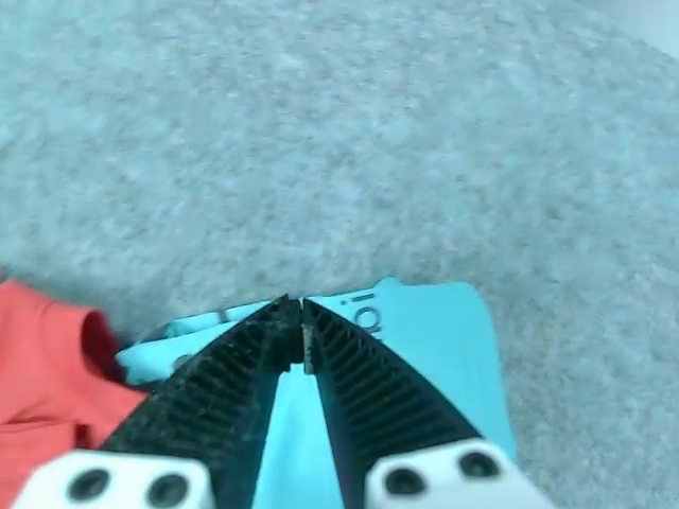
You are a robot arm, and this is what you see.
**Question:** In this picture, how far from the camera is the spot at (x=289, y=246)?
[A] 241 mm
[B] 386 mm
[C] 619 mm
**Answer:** [A]

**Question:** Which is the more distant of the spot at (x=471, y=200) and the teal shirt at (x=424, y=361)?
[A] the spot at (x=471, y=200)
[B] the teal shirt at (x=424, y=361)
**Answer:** [A]

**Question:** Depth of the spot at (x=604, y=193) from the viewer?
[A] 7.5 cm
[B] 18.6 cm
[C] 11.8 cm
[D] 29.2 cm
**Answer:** [D]

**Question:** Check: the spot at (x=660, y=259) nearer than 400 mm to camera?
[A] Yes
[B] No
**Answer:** [A]

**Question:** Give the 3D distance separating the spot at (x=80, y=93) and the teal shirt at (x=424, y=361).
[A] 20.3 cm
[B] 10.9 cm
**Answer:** [A]

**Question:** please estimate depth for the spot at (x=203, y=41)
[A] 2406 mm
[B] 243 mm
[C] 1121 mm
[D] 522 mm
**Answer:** [B]

